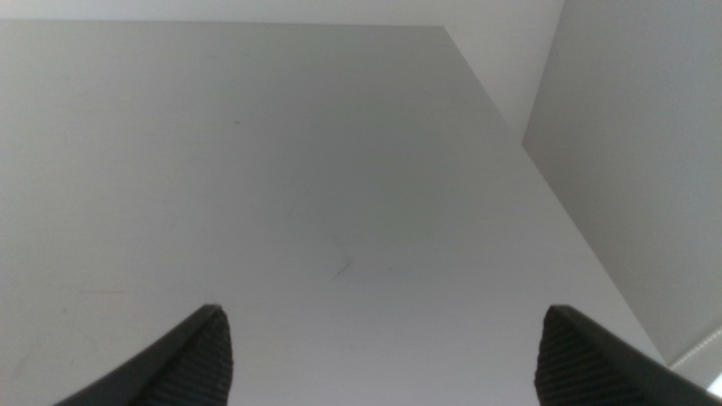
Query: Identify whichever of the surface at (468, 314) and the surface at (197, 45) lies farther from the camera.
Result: surface at (197, 45)
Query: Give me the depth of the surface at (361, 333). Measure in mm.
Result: 262
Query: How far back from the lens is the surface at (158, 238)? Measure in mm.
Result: 310
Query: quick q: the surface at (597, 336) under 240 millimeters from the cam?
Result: yes
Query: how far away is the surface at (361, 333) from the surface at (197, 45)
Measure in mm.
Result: 407
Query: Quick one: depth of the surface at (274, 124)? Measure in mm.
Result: 424
